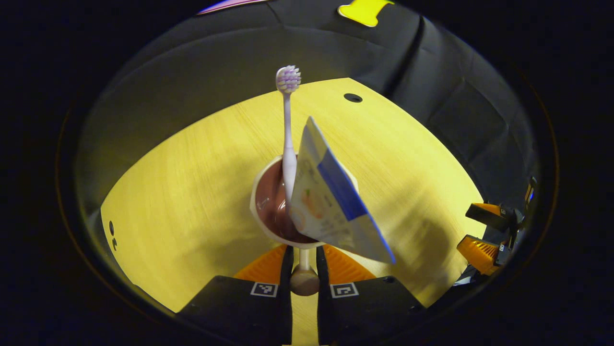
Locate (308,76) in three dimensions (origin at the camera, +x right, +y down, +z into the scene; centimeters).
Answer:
(0.6, -31.2, 33.9)

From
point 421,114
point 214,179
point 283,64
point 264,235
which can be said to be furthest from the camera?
point 421,114

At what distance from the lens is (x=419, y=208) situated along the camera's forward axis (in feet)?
0.738

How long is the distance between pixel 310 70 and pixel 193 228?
466 millimetres

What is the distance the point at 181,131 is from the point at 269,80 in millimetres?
254

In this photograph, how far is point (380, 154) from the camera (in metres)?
0.276

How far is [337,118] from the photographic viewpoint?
31.4cm

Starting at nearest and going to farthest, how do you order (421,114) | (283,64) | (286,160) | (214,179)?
(286,160)
(214,179)
(283,64)
(421,114)

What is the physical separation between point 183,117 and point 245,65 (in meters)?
0.179

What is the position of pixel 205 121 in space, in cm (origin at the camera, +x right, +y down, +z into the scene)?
(-23.6, -14.7, 28.1)

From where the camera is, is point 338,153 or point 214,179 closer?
point 214,179

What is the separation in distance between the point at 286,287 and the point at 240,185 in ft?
0.621

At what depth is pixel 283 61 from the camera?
0.242m

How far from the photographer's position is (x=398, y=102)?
1.712 ft

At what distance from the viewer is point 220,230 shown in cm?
18.5

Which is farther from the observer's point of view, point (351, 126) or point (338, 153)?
point (351, 126)

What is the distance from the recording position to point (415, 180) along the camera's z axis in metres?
0.254

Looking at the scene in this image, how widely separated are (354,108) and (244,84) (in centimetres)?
27.0

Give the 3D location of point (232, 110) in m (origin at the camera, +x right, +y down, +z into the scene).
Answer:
(-0.175, -0.178, 0.302)

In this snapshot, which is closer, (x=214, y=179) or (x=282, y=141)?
(x=214, y=179)

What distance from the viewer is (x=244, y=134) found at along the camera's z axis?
0.886 ft

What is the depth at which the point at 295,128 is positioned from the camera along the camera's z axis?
286 mm

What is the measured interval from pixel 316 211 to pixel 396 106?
507 millimetres
